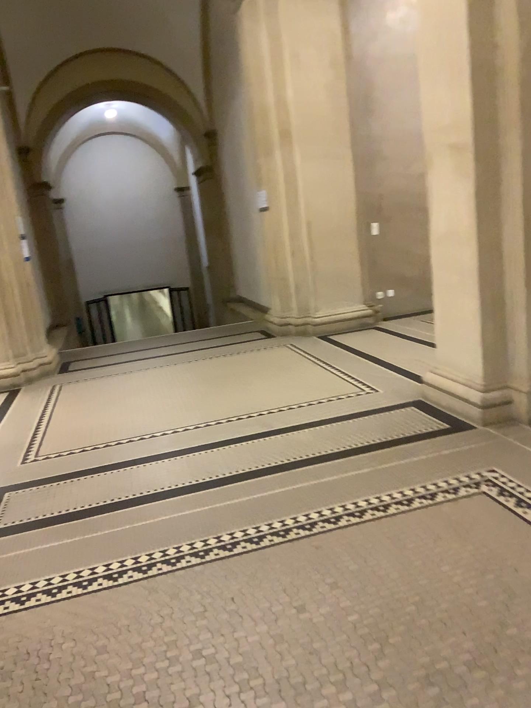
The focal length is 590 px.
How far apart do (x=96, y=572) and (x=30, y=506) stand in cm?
95

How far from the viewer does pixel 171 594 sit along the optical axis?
2314 mm

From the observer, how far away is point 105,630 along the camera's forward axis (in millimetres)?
2148

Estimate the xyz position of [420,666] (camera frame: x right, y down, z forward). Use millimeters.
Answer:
(480, 985, 1801)

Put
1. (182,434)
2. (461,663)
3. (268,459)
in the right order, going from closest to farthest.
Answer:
(461,663), (268,459), (182,434)

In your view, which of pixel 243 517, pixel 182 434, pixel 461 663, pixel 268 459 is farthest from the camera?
pixel 182 434

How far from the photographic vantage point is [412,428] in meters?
3.72

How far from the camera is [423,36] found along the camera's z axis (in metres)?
3.60

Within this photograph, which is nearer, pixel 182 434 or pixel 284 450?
pixel 284 450

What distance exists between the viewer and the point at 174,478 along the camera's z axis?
3.45 meters

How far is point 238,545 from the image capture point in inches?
103

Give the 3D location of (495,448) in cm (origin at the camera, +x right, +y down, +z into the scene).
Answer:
(129, 57, 328)

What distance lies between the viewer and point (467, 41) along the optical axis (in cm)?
331

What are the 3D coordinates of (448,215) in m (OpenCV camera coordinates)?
(1.17, -0.83, 3.72)

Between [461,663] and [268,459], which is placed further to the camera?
[268,459]

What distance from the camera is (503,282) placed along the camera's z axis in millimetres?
3535

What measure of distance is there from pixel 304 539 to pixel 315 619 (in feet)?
1.79

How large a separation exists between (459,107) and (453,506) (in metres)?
2.28

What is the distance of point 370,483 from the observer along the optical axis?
306 centimetres

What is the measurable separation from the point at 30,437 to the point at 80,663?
8.82ft

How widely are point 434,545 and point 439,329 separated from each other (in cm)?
194

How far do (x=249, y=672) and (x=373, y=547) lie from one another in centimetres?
82
